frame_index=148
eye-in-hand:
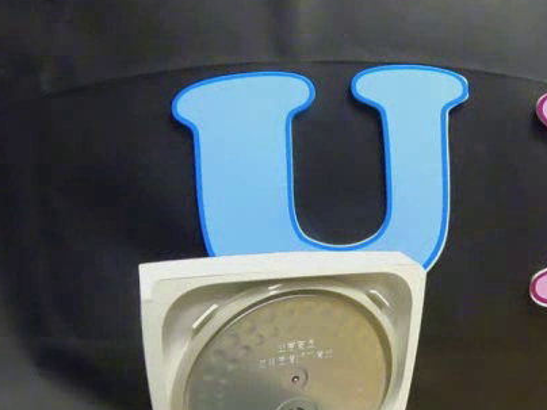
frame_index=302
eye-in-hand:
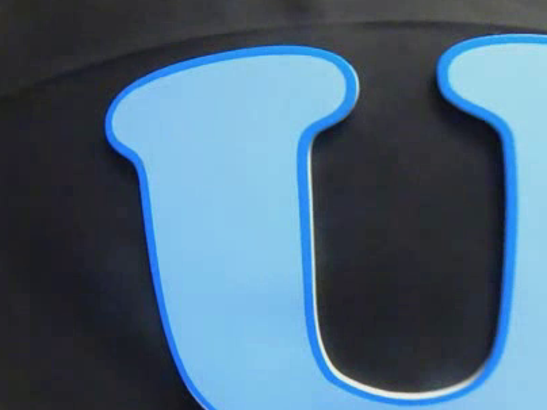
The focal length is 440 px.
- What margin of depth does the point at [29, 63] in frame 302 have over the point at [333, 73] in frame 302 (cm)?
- Just about 9.2cm.
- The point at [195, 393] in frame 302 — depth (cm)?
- 26.4cm.
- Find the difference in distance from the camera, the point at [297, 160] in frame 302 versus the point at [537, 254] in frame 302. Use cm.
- It's 4.5cm farther away.
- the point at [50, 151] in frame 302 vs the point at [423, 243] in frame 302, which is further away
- Looks like the point at [50, 151] in frame 302.
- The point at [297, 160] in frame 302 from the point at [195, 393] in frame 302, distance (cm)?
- Close to 18.5cm.
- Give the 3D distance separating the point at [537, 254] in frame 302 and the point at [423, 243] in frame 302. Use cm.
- Best guess: 6.0cm.
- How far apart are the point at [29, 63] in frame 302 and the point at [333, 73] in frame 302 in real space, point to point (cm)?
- Roughly 26.9cm.
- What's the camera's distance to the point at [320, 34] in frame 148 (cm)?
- 48.2cm.
